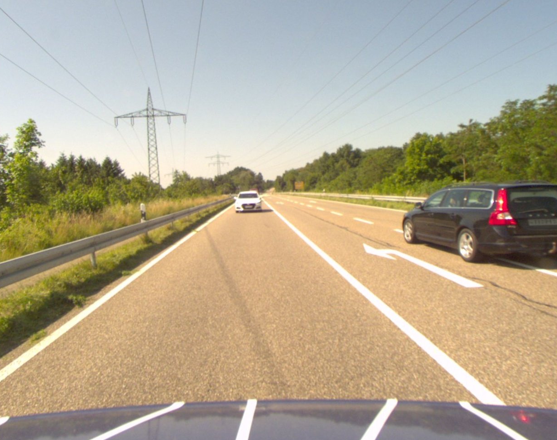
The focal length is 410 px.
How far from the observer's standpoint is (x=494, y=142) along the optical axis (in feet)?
115

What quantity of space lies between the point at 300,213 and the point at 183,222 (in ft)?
29.9

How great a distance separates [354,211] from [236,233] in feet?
40.1

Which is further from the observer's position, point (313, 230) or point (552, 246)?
point (313, 230)

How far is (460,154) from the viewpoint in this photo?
38292 millimetres

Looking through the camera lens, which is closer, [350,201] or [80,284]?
[80,284]

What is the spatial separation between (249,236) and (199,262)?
512 cm

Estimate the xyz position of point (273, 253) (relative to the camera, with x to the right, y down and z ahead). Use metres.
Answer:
(-0.16, 0.84, 10.71)

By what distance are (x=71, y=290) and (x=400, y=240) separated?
9.02 m

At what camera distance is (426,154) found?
38.5 meters

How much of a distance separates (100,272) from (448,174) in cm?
3665

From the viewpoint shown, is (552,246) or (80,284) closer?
(552,246)

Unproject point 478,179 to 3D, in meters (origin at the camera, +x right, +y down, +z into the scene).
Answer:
(14.87, -3.10, 31.96)

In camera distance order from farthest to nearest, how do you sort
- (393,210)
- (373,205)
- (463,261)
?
1. (373,205)
2. (393,210)
3. (463,261)

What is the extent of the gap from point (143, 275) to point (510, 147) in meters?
28.9

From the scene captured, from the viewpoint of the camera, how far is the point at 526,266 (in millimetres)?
6482

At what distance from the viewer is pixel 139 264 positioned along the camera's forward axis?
370 inches

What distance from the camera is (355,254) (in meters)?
10.2

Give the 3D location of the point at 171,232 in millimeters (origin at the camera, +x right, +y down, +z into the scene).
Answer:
(-4091, 476, 15446)

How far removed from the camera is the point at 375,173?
5787 centimetres

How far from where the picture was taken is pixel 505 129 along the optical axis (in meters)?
32.1

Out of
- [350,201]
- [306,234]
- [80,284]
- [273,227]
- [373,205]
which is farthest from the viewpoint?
[350,201]

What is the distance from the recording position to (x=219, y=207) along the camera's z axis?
35.5 meters
